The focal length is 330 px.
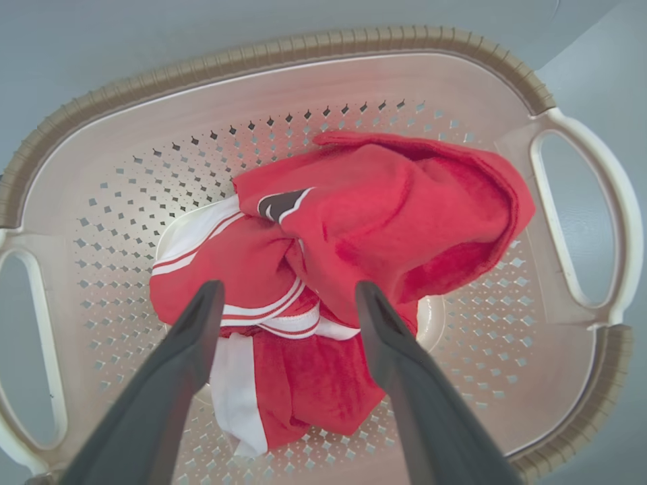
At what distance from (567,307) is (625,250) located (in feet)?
0.137

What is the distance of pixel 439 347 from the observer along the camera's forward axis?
27.0 cm

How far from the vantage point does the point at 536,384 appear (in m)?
0.184

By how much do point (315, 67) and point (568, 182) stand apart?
337 mm

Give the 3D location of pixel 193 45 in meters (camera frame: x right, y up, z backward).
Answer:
(-0.073, 0.112, -0.184)

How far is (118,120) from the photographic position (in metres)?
0.157

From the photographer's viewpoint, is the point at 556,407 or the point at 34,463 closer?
the point at 34,463

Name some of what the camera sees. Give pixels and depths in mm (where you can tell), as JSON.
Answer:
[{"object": "clothes", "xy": [404, 203]}, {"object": "basket", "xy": [269, 51], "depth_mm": 157}]

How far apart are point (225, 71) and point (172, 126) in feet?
0.149

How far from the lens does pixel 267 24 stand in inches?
7.00

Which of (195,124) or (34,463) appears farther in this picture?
(195,124)

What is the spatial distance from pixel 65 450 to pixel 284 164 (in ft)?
0.647

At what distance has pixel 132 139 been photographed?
17.4 centimetres

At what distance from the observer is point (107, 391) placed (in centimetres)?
17.7

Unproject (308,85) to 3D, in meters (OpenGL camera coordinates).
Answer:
(-0.008, 0.085, -0.181)

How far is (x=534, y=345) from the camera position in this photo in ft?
0.645

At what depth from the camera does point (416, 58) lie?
0.173 metres

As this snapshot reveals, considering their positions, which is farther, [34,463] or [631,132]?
[631,132]
